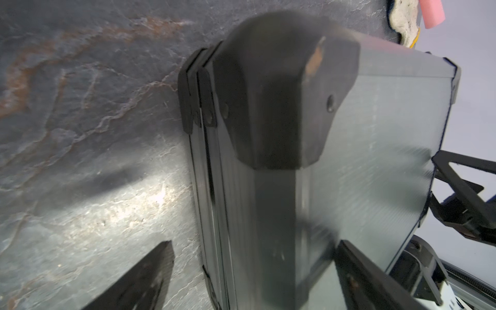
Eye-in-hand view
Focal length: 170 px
To center the dark grey case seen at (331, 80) on the tool axis, the gripper moves 2.7 centimeters to the right and 8.2 centimeters up.
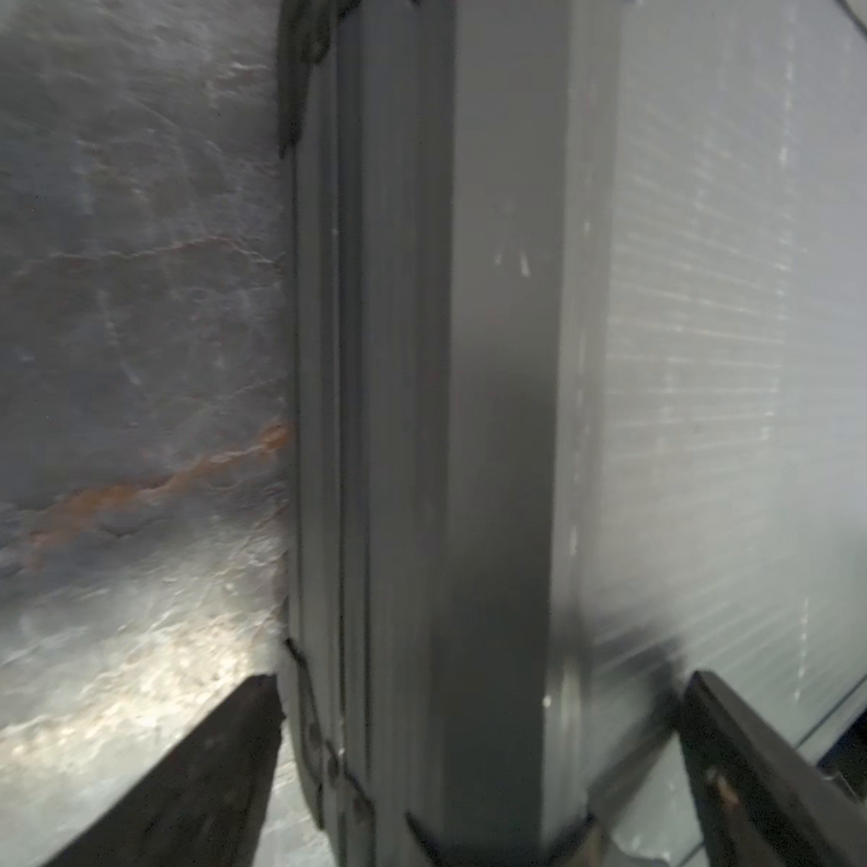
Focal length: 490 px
To center the dark grey case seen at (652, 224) on the tool axis, the gripper moves 2.8 centimeters to the right and 8.0 centimeters up.
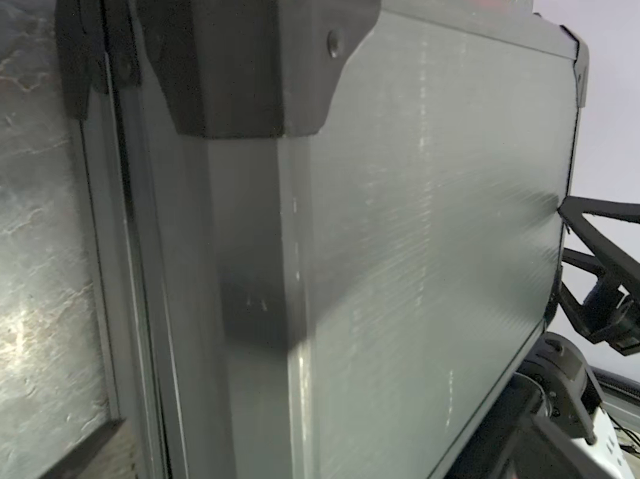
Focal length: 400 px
To center the dark grey case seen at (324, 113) on the tool axis, the gripper moves 0.2 centimeters to the right and 6.8 centimeters up.
